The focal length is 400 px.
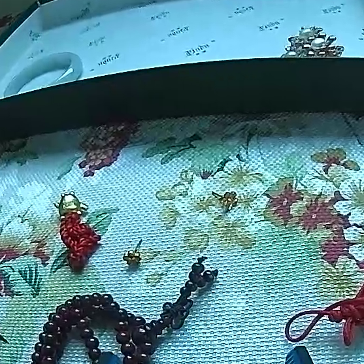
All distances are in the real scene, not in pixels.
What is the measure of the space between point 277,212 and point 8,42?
32.7 cm

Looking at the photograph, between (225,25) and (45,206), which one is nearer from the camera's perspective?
(45,206)

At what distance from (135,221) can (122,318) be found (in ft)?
0.18

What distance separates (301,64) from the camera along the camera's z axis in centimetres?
19.0

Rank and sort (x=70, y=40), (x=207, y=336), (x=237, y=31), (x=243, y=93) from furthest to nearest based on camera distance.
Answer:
(x=70, y=40)
(x=237, y=31)
(x=243, y=93)
(x=207, y=336)

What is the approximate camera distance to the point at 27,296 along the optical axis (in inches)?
6.94

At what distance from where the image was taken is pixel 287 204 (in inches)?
6.84

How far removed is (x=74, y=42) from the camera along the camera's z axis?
0.36 metres

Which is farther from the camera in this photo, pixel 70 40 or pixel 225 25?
pixel 70 40

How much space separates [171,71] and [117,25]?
0.602 feet

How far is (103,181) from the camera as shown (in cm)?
21.4

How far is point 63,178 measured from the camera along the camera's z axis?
22.6cm

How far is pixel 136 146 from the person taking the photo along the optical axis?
0.746 feet

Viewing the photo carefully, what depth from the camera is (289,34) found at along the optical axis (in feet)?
0.90

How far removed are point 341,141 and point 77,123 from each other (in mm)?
158

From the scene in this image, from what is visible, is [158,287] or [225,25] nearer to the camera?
[158,287]

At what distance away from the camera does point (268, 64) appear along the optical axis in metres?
0.19

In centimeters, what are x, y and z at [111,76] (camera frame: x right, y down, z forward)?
(-3.9, -6.0, 21.6)

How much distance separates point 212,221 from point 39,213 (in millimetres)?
98

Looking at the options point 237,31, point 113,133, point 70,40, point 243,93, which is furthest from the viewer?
point 70,40

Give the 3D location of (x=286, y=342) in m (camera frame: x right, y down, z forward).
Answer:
(0.038, 0.057, 0.133)

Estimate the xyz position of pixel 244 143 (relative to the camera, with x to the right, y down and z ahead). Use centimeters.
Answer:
(3.2, -2.1, 20.8)

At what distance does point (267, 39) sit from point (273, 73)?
0.09m
